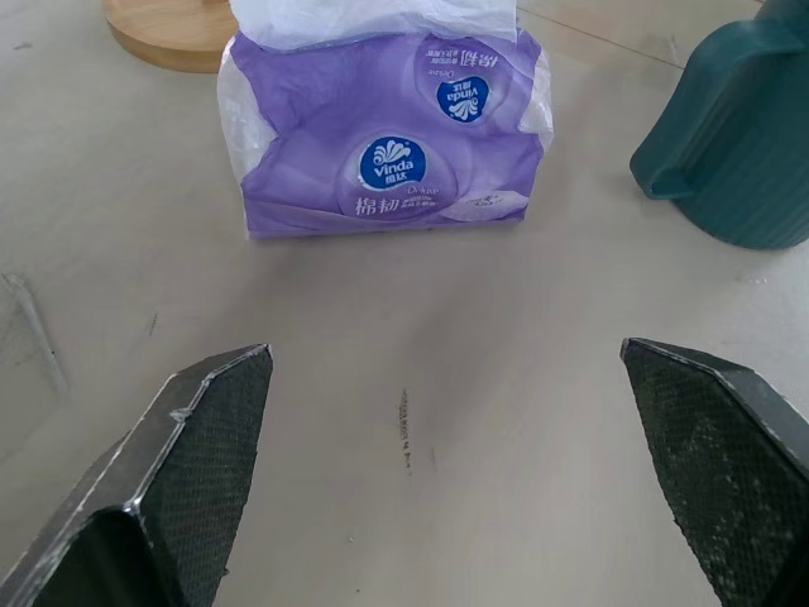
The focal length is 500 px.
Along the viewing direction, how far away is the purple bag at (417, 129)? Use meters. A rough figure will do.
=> 0.19 m.
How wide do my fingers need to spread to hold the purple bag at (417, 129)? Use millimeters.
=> 72 mm.
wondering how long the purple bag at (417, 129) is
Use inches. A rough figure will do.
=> 5 in.
